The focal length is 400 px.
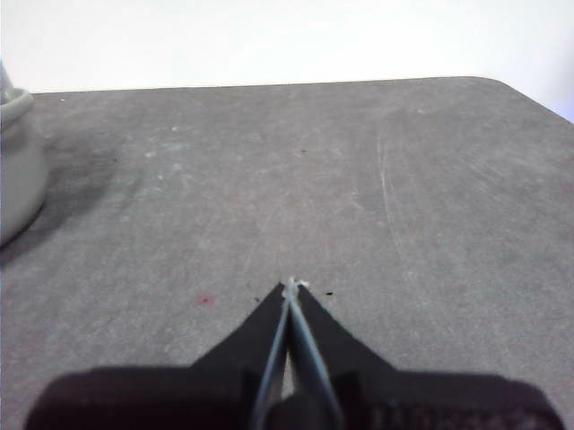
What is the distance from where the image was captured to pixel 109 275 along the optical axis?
1.029 feet

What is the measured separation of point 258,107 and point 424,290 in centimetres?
43.1

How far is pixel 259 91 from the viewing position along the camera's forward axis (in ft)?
2.278

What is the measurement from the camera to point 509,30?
0.687 meters

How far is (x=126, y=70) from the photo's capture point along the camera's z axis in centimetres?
68.3

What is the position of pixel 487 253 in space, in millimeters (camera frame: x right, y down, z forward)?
(156, 33, 328)

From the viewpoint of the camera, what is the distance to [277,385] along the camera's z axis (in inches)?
4.18

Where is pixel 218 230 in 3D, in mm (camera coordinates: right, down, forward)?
(-68, 15, 360)

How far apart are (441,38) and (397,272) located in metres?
0.538

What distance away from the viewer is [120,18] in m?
0.638

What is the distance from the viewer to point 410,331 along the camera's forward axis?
0.871 feet

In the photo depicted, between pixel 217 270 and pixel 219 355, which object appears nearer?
pixel 219 355

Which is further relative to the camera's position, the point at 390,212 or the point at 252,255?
the point at 390,212

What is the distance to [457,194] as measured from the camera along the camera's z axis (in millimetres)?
404

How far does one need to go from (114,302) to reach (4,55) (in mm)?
598

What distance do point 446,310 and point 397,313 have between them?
0.110 feet

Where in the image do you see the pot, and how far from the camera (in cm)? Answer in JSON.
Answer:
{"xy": [15, 170], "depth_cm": 31.6}

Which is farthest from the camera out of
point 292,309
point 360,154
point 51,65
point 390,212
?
point 51,65
